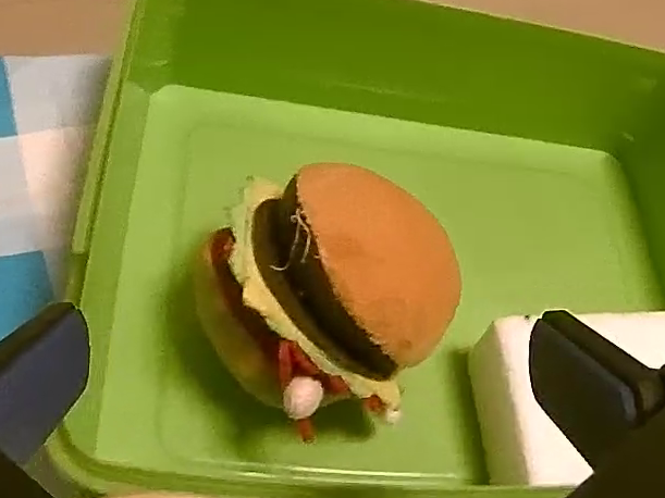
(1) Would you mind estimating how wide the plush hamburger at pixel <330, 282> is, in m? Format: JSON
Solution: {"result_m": 0.068}
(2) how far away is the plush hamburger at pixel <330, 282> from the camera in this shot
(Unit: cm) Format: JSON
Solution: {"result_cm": 21.7}
